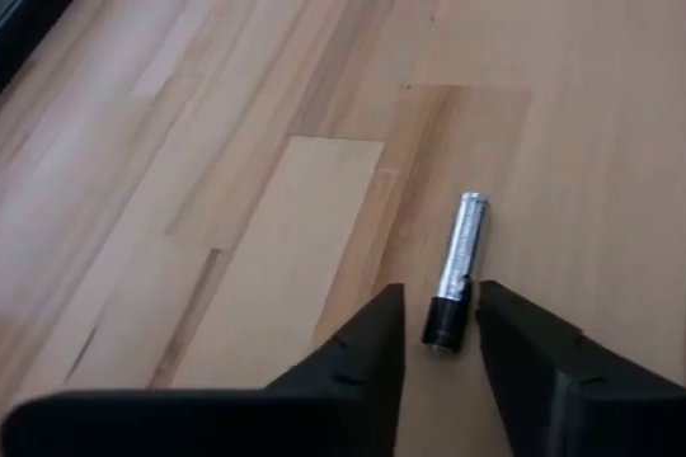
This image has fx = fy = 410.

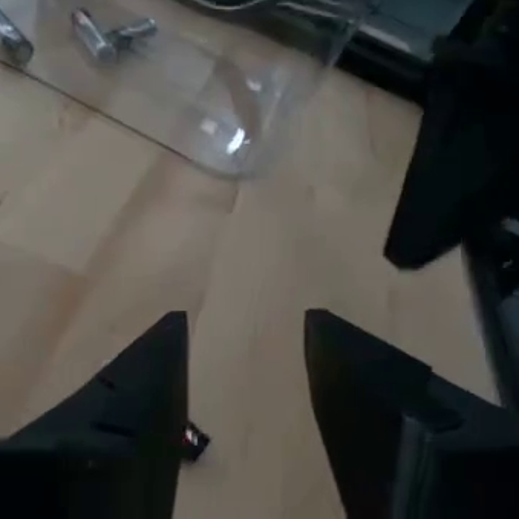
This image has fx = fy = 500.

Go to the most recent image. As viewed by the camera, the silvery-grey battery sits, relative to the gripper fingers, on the left.
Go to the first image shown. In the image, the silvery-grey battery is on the right.
